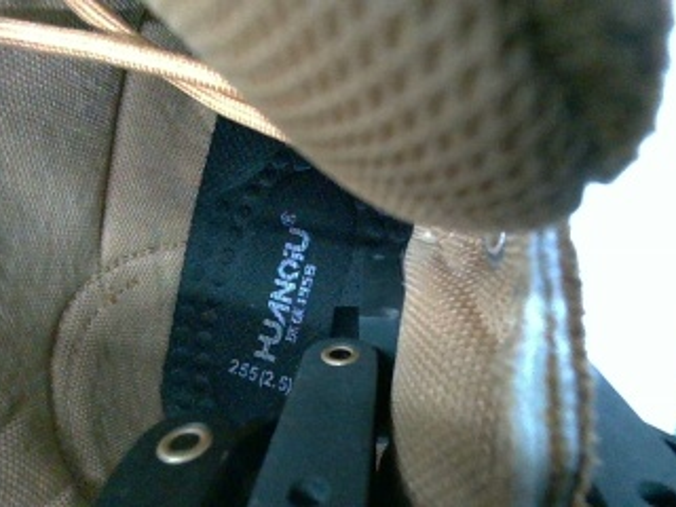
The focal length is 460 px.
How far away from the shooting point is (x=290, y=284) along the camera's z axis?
146mm

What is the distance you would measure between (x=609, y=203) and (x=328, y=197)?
11.3 centimetres

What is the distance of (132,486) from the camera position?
5.8cm

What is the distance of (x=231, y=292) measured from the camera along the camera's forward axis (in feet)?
0.483

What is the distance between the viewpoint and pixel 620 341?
6.97 inches

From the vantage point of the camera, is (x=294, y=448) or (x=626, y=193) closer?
(x=294, y=448)

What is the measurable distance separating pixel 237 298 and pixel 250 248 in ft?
0.058

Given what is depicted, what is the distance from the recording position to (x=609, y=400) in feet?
0.210

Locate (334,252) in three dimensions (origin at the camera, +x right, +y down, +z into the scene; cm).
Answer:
(-0.1, 0.0, 14.0)

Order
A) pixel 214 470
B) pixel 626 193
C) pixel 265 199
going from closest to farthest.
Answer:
pixel 214 470, pixel 265 199, pixel 626 193

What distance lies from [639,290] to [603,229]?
30mm

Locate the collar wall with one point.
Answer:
[467, 349]

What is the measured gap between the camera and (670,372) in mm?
177

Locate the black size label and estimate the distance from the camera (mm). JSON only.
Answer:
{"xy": [277, 296], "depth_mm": 148}

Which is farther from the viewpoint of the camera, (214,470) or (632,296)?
(632,296)

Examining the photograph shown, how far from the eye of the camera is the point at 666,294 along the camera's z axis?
0.567ft

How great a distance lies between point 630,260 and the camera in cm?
17.2

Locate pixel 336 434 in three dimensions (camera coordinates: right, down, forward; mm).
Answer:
(0, 24, 62)

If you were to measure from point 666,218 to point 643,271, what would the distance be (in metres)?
0.022
